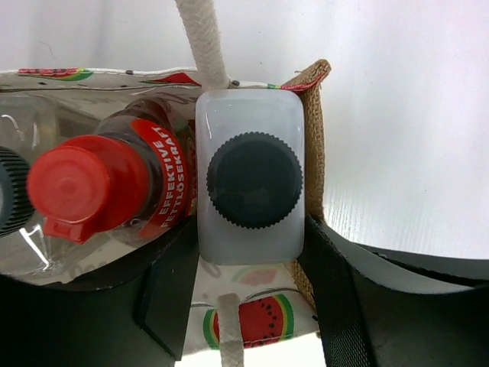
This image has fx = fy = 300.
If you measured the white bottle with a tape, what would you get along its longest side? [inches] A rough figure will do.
3

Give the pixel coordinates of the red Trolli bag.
Red Trolli bag not found.

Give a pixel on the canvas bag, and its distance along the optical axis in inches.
column 315, row 153, 5 inches

